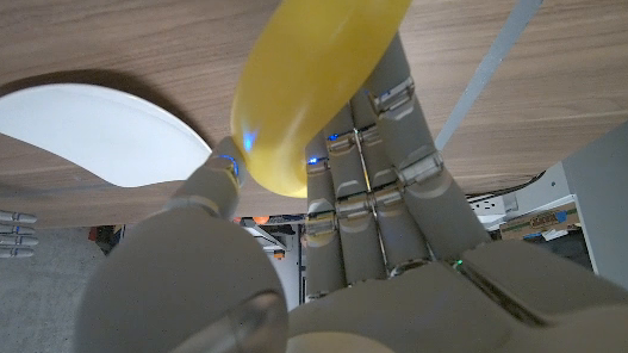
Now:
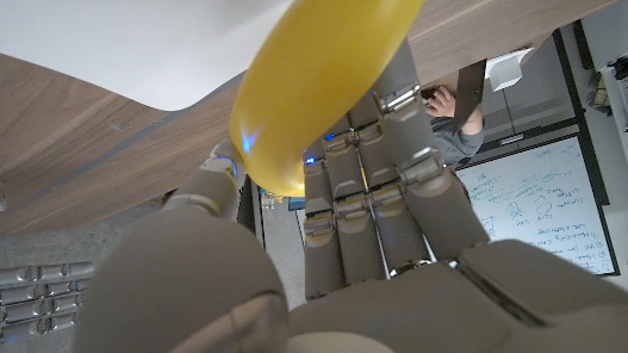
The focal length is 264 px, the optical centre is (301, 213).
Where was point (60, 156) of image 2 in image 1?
[21, 181]
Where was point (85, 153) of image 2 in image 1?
[43, 184]
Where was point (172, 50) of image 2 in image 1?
[130, 163]
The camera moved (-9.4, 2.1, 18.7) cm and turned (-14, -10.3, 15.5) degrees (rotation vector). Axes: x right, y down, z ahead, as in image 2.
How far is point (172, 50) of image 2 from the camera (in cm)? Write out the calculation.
In image 1: (130, 163)
Lens distortion: small, but non-square pixels can throw off triangulation
Estimated depth ≈ 22.2 cm
